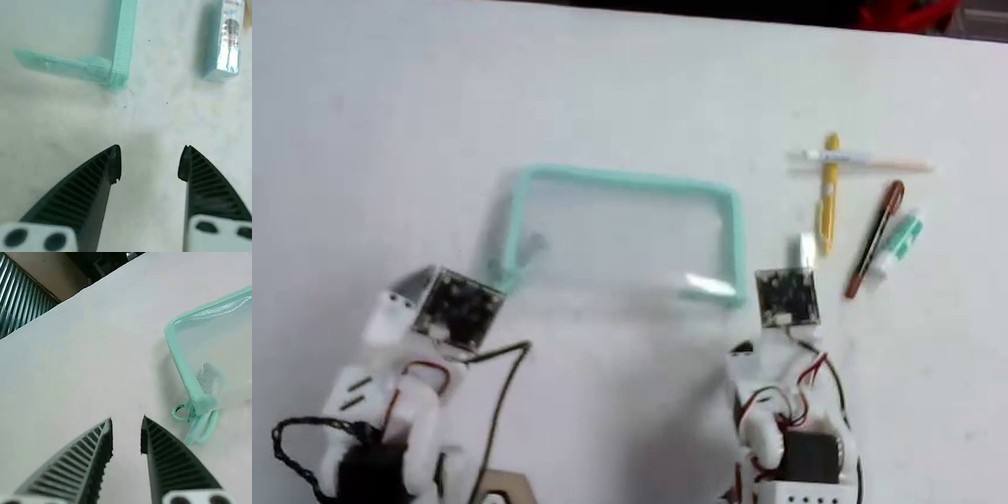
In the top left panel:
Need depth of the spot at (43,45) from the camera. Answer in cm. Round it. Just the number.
19

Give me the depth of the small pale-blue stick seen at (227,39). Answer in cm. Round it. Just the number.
19

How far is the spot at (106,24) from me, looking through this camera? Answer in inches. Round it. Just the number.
8

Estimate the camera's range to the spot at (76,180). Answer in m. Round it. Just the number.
0.11

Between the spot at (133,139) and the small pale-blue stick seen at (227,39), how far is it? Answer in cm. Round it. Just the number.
11

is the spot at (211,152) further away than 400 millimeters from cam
nope

